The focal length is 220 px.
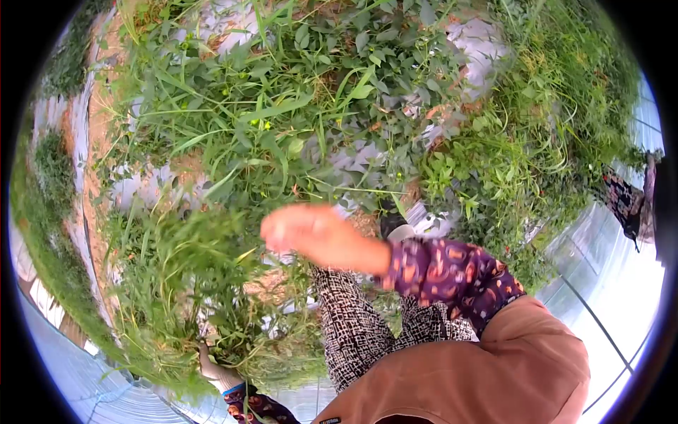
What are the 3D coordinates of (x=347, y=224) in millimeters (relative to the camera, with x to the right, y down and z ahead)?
(8, 13, 249)

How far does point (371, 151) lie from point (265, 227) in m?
0.60

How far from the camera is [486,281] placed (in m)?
0.24

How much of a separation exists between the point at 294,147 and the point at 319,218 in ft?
0.88

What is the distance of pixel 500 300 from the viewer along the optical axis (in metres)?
0.21

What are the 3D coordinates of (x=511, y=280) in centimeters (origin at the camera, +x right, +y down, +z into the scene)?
(23.5, 9.3, 22.0)

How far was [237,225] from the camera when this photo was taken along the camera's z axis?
0.50 m

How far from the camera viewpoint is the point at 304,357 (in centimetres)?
160.6

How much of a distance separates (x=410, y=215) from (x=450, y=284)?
0.79 m

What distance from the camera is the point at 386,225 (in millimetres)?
908

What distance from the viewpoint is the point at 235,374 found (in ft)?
1.16

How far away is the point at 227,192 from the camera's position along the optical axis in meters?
0.43

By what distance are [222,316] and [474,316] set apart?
51.9 cm

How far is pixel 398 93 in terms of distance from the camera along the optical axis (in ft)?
2.02

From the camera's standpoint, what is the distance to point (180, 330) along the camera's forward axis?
33.9 centimetres

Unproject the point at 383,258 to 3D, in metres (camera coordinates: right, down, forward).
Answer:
(0.054, 0.057, 0.269)
